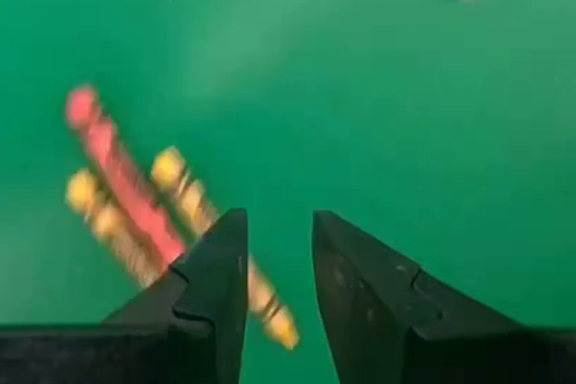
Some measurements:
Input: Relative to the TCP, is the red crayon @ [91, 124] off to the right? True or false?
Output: False
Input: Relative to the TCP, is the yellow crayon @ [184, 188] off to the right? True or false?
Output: False
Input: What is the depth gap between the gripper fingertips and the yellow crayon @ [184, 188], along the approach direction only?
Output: 5.4 centimetres
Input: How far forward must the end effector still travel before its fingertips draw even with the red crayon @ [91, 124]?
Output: 5.1 centimetres
